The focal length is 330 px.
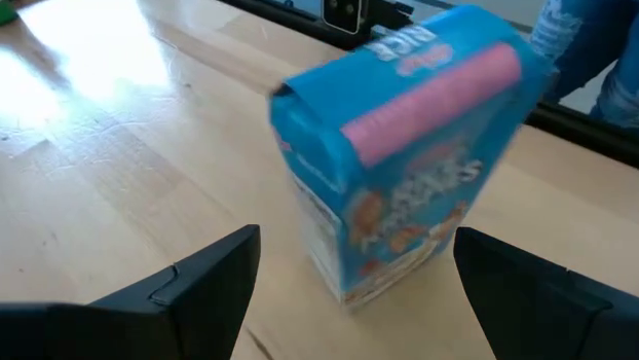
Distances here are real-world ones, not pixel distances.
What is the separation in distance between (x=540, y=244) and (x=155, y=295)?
0.659 feet

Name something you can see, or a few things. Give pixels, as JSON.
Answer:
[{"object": "box", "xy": [405, 170]}]

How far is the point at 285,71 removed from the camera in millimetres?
303

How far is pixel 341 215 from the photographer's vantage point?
8.9 cm

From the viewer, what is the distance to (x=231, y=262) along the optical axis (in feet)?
0.273

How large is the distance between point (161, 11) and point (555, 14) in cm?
67.4

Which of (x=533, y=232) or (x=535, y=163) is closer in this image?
(x=533, y=232)

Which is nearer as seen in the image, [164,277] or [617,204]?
[164,277]

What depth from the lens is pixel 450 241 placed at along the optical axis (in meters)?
0.190

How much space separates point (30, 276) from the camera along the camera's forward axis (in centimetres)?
20.2

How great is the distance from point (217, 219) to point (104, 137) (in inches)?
5.34

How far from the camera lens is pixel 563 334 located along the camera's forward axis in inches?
2.44

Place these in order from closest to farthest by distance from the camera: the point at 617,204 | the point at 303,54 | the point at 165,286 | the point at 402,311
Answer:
1. the point at 165,286
2. the point at 402,311
3. the point at 617,204
4. the point at 303,54

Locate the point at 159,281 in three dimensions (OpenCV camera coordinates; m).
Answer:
(-0.032, 0.020, 0.067)

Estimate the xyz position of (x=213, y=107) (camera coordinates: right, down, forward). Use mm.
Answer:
(-89, -61, 281)

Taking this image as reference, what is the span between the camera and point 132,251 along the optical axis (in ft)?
0.676

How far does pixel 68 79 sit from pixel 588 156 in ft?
1.464

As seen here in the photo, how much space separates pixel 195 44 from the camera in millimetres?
342
